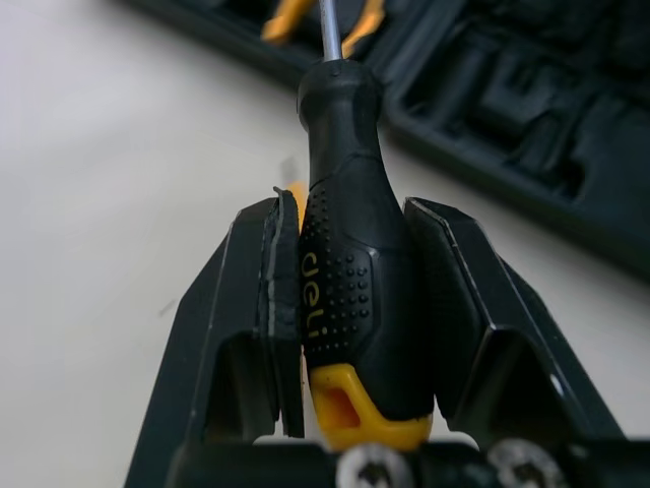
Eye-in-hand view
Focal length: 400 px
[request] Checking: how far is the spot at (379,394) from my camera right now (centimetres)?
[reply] ~6.5 centimetres
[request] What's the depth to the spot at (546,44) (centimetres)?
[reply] ~20.4 centimetres
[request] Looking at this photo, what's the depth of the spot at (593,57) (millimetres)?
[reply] ~202 millimetres
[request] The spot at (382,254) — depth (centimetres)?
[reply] ~7.2 centimetres
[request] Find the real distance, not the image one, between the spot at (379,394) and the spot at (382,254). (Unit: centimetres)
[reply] ~2.4 centimetres
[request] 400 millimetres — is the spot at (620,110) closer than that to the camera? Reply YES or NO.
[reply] YES
